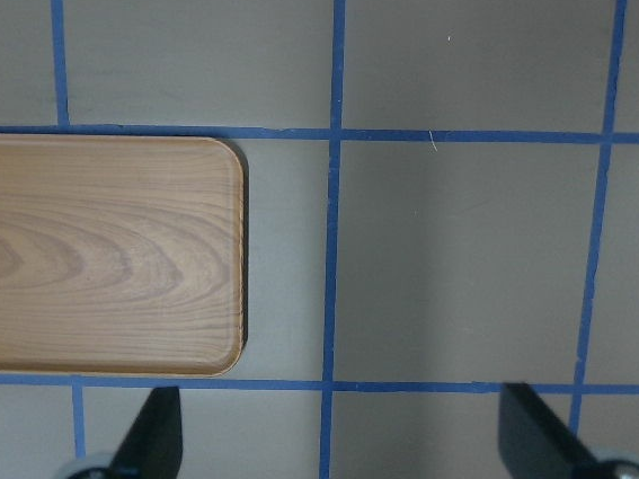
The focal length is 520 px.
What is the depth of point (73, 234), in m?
0.476
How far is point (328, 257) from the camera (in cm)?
48.2
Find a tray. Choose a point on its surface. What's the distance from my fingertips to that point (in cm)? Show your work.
Where the fingertips would meet: pixel (336, 397), depth ≈ 16.0 cm
Tray: pixel (79, 254), depth ≈ 47.9 cm
Ahead = object depth − fingertip depth = 47.9 − 16.0 = 31.9 cm
Right of the fingertips ≈ -21.3 cm
Down from the fingertips ≈ -1.6 cm
Straight-line distance = √(ahead² + right² + down²) = √(31.9² + (-21.3)² + (-1.6)²) = 38.4 cm
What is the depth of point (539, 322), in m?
0.490
